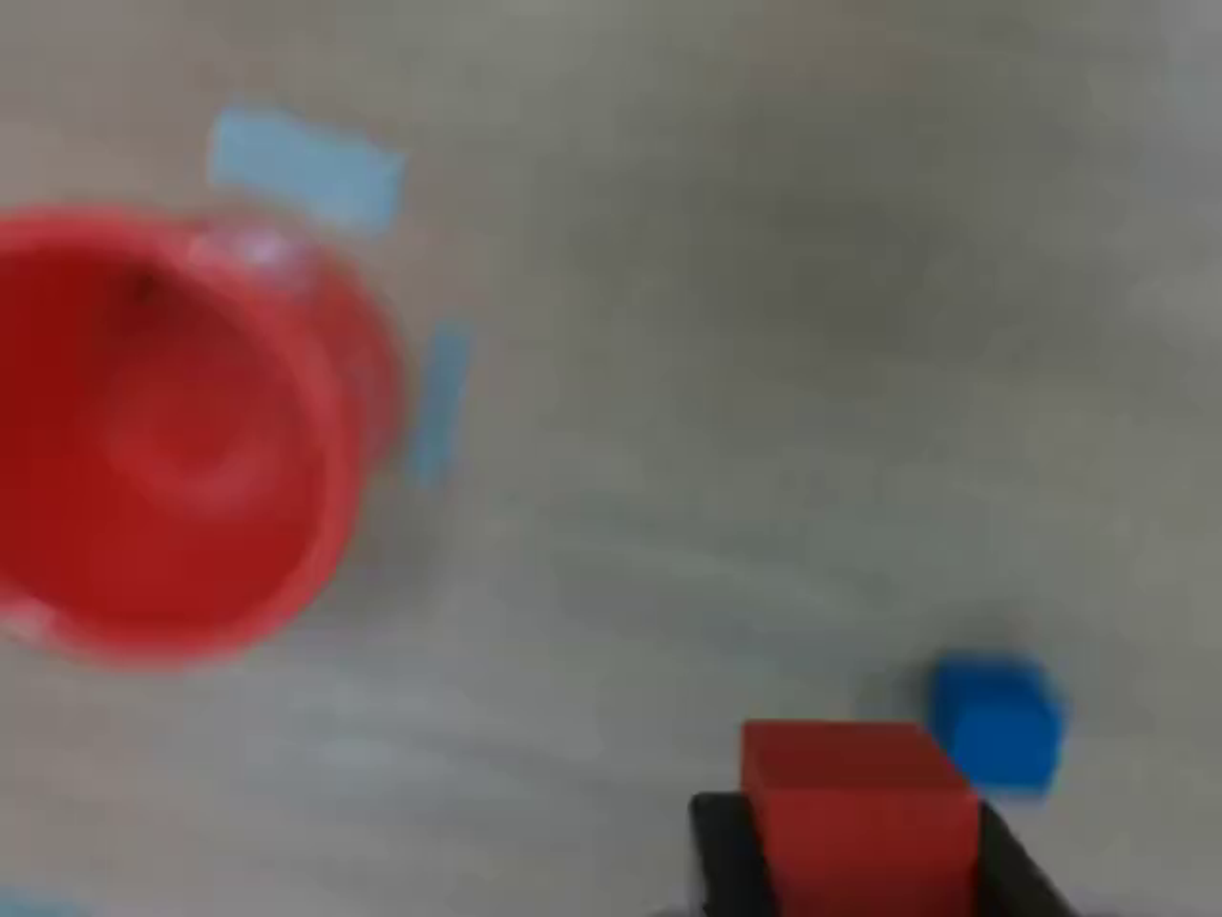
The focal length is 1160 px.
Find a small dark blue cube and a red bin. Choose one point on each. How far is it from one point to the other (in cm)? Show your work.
Small dark blue cube: pixel (995, 707), depth ≈ 28.3 cm
Red bin: pixel (201, 373), depth ≈ 28.9 cm
Offset in the image plane ≈ 21.0 cm
Depth offset = 28.9 − 28.3 = 0.6 cm
Total distance = √(offset in the image plane² + depth offset²) = √(21.0² + 0.6²) = 21.0 cm
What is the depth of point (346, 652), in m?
0.318
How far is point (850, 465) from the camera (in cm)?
28.9
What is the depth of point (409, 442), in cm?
29.6
